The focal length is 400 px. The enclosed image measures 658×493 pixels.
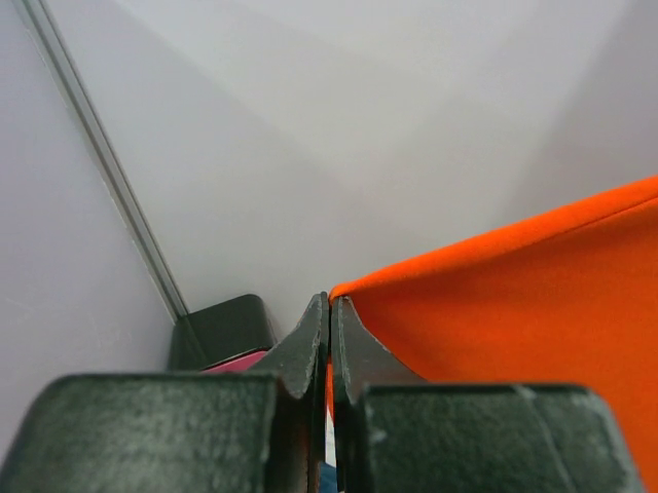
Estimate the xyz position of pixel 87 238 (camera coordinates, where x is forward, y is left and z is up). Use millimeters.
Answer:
(618, 382, 15)

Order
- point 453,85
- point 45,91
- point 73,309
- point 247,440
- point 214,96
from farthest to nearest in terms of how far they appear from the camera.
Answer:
point 453,85, point 214,96, point 45,91, point 73,309, point 247,440

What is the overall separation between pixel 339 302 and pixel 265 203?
0.706 m

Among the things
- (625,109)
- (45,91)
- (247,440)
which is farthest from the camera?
(625,109)

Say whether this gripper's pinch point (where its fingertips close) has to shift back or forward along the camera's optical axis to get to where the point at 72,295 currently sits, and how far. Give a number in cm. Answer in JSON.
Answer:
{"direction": "forward", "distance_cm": 39.9}

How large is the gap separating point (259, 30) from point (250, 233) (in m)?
0.378

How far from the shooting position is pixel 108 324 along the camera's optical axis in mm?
620

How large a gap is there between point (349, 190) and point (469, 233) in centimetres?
30.2

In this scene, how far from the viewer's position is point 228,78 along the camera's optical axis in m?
0.697

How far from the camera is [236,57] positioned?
684 mm

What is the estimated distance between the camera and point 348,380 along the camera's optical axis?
7.2 centimetres

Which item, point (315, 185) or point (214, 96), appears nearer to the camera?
point (214, 96)

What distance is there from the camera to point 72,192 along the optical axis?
0.608 m

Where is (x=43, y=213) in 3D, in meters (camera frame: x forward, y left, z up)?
(0.531, 0.388, 0.047)

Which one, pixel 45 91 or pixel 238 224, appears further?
pixel 238 224

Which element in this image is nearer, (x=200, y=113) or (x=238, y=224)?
(x=200, y=113)

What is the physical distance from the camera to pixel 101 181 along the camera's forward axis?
2.318ft

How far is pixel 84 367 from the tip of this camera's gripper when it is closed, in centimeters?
53.1

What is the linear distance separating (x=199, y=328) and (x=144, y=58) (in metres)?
0.511

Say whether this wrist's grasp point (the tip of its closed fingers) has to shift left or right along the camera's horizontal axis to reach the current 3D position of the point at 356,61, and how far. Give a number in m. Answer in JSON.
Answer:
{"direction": "right", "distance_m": 0.040}

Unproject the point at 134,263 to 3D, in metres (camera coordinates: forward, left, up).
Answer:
(0.755, 0.378, -0.028)

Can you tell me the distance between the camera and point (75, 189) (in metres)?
0.619

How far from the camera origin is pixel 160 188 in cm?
76.8

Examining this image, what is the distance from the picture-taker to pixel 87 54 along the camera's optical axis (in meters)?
0.648

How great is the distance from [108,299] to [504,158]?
0.790 m

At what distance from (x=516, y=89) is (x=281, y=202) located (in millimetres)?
511

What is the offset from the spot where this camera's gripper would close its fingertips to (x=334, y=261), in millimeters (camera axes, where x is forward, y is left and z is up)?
(749, -1, -10)
